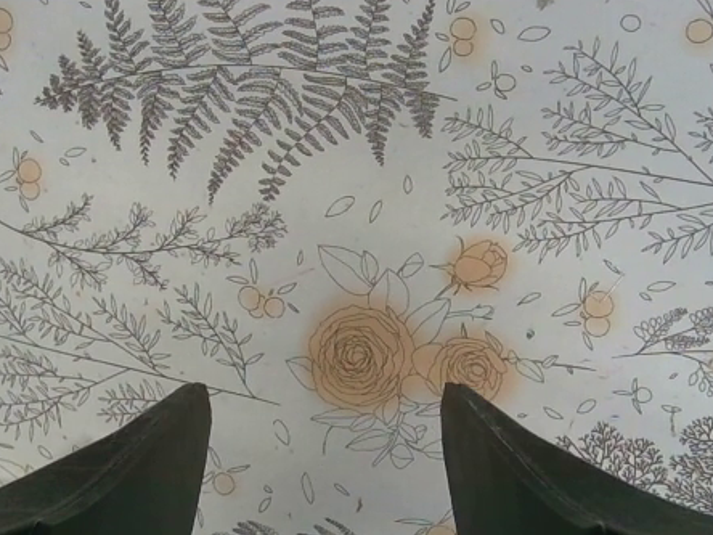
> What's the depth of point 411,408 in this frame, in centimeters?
23.8
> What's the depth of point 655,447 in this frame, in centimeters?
22.8
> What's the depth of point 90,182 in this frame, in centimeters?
25.0
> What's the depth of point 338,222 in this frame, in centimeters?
23.9
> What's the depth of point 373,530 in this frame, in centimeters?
24.2
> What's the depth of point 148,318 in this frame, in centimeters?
25.0
